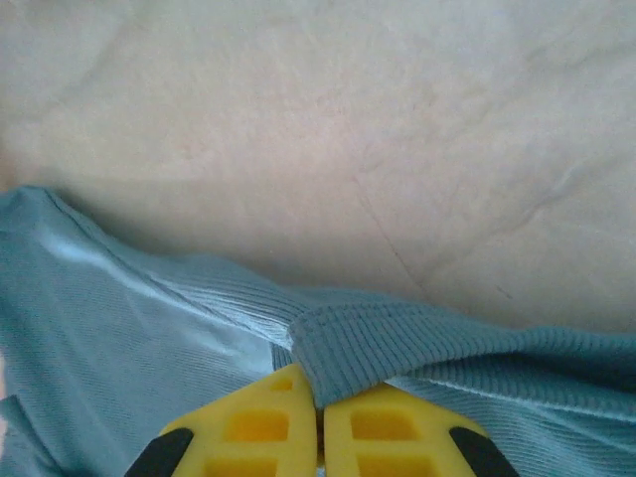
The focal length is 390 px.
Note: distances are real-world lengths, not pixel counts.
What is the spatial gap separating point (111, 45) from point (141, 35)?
23 millimetres

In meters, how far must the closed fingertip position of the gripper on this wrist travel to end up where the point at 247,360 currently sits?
0.079

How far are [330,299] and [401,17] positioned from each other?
0.308 ft

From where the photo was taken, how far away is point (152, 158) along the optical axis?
18.7cm

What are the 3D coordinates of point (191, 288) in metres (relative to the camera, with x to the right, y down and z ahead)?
(-0.050, 0.020, 0.161)

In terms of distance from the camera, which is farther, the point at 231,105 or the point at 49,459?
the point at 49,459

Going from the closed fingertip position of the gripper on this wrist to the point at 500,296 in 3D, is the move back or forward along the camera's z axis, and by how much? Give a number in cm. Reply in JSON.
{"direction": "forward", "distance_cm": 2.3}

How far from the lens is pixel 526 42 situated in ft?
0.344

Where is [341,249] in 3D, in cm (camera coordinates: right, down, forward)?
(1.0, 0.4, 14.0)

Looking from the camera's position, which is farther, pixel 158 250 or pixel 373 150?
pixel 158 250

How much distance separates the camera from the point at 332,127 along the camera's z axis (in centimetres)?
13.7

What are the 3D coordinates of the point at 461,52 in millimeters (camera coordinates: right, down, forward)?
(43, -55, 113)

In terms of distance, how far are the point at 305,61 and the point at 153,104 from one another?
0.084m

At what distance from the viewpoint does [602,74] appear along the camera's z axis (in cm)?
9.7

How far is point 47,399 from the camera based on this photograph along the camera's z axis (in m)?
0.246

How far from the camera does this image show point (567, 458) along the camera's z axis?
0.108 metres

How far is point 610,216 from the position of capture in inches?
3.92

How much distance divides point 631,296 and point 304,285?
9.9 centimetres

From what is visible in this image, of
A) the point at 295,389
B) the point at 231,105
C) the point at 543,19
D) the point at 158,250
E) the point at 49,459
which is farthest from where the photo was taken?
the point at 49,459

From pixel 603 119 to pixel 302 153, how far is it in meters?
0.090

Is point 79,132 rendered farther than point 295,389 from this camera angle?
Yes

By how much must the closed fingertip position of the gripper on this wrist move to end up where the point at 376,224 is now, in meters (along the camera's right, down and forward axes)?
(0.020, -0.040, 0.040)

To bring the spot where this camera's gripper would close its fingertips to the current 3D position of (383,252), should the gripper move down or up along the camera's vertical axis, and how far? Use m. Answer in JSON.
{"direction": "up", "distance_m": 0.031}

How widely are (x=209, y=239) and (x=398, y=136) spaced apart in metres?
0.094

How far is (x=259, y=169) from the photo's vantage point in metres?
0.155

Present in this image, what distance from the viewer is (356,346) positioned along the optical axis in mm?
86

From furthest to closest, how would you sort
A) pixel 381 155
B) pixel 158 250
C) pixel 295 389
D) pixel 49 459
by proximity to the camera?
1. pixel 49 459
2. pixel 158 250
3. pixel 381 155
4. pixel 295 389
